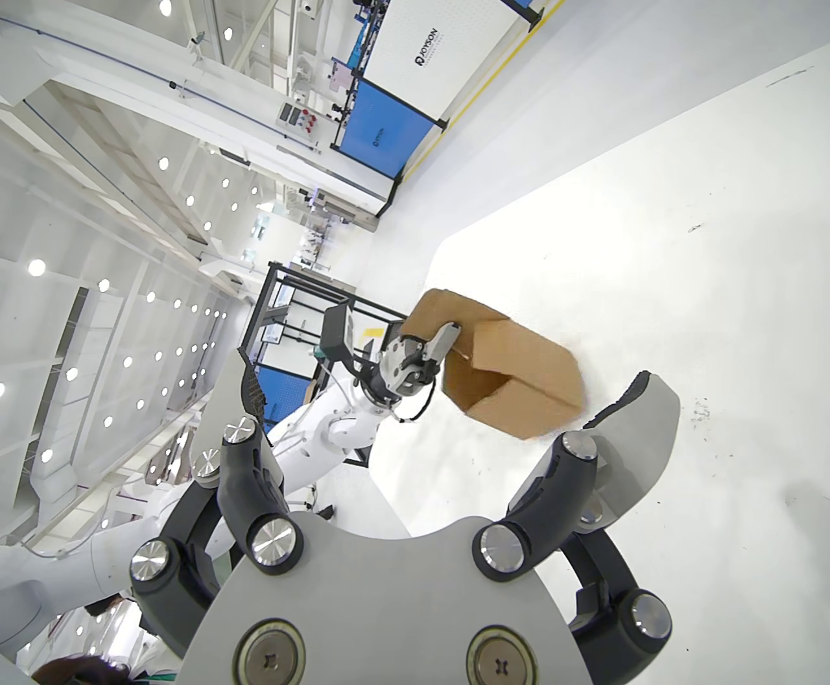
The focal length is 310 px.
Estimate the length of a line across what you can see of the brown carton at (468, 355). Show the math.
Physical size ≈ 20.6 cm
Edges: (406, 320), (577, 416)
Size in pixels = √((577 - 406)² + (416 - 320)²) = 196 px
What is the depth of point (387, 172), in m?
4.079
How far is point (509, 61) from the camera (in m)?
2.313
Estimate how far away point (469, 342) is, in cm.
35.6
